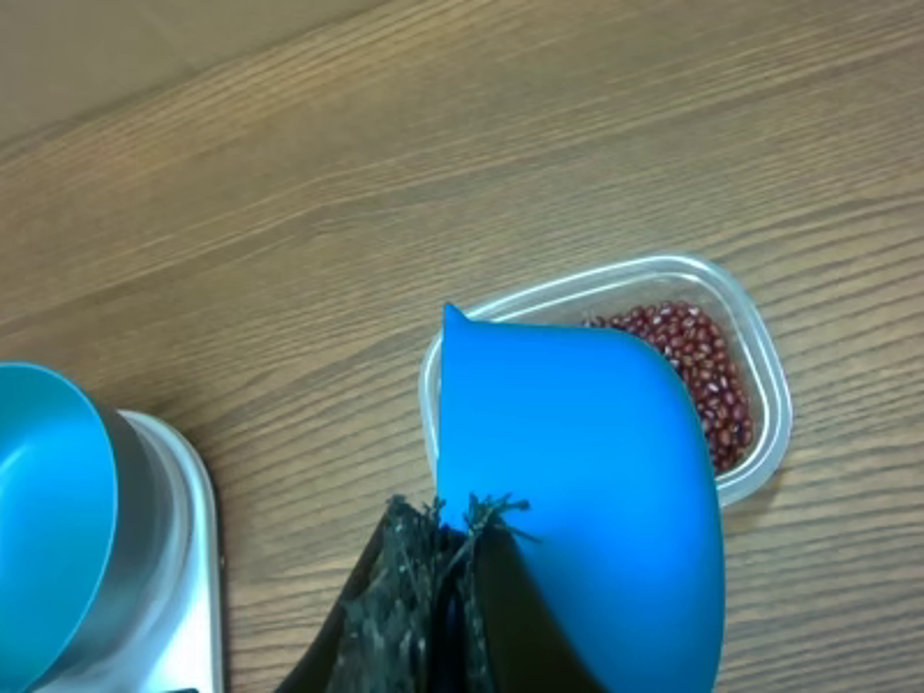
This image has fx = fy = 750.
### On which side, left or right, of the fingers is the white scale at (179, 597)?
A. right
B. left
B. left

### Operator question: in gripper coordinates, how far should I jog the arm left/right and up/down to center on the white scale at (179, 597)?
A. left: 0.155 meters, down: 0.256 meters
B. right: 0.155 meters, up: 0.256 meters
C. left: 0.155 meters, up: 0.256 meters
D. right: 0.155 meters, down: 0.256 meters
A. left: 0.155 meters, down: 0.256 meters

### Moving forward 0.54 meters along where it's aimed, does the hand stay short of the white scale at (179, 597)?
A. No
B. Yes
A. No

